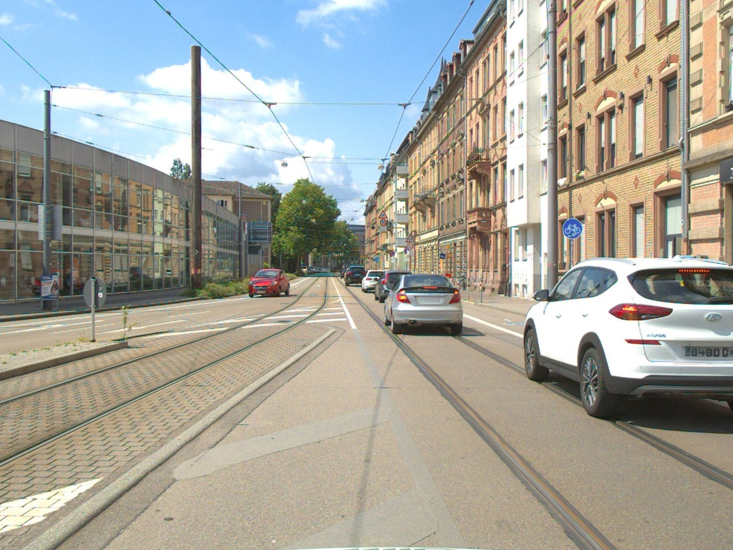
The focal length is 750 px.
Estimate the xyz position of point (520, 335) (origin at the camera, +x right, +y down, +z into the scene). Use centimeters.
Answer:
(372, 141, 1831)

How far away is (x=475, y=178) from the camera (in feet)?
157

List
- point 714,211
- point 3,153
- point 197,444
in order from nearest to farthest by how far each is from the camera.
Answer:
point 197,444
point 714,211
point 3,153

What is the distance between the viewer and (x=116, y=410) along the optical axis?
8397 mm

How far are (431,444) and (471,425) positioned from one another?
110 centimetres

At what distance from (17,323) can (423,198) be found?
47.9m

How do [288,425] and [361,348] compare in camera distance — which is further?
[361,348]

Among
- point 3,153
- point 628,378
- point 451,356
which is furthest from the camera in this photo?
point 3,153

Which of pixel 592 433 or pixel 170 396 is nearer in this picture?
pixel 592 433

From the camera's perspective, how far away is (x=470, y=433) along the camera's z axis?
7266 millimetres

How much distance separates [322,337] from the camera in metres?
16.8

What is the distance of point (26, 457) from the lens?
633 cm

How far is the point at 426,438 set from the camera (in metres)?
7.09

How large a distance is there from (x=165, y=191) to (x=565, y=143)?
86.1ft

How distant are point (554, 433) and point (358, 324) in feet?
46.3

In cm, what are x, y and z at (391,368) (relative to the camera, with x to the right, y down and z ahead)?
(39, 141, 1185)

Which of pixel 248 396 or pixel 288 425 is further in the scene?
pixel 248 396

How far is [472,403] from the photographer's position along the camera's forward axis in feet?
29.4

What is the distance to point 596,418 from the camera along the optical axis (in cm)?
795

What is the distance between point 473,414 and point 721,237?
13.2 metres

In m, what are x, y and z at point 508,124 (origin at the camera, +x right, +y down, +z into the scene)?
(7.11, -7.20, 37.82)

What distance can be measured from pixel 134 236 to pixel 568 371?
36.3 meters

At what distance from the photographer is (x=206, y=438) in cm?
696
